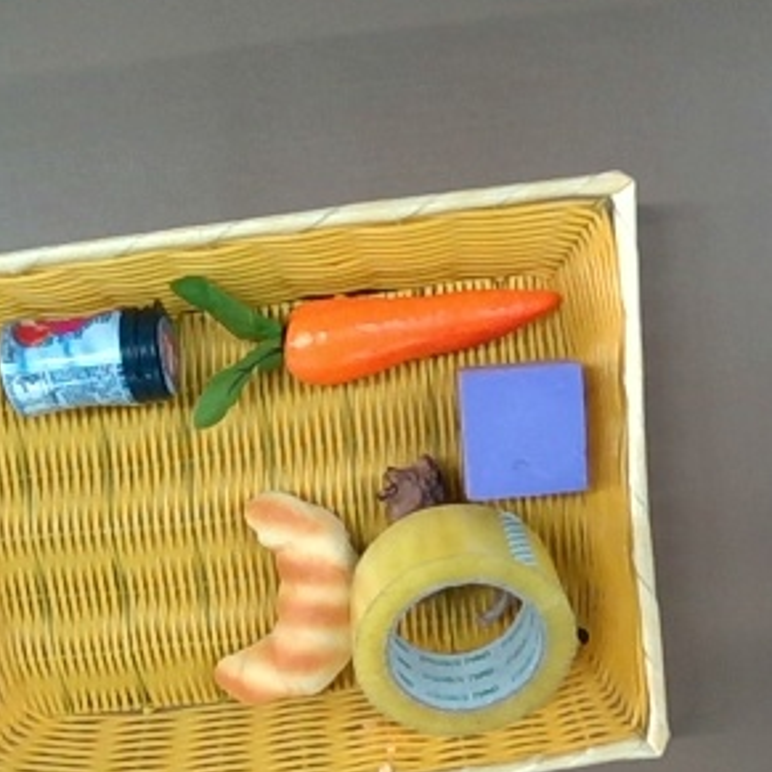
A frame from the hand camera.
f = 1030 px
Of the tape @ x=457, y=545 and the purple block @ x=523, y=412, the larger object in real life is the tape.
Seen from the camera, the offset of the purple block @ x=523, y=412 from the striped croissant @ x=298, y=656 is 11.6 cm to the right, 12.4 cm up and 4.6 cm back.
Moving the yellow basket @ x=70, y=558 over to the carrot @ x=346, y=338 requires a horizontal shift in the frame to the right.
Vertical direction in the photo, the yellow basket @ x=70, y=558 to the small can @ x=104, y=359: up.
